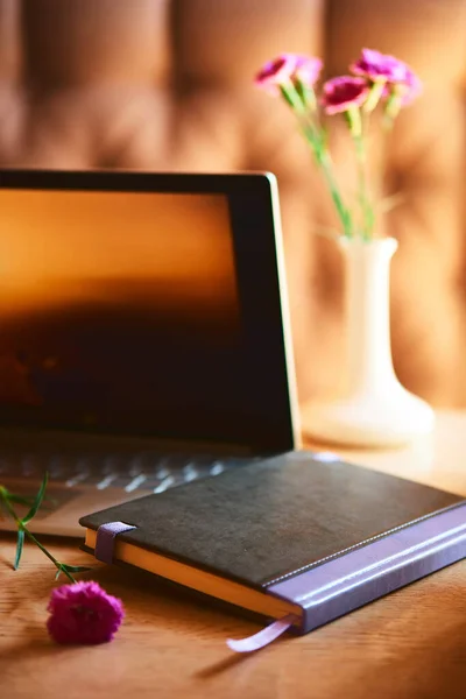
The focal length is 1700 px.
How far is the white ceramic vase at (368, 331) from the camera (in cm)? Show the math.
Edge pixels: (370, 239), (370, 449)
True size ~ 17.3 cm
Size in the image = 449 - 239 = 210 px
Distance = focal length * true size / size in the image = 1700 * 17.3 / 210 = 140.0 cm
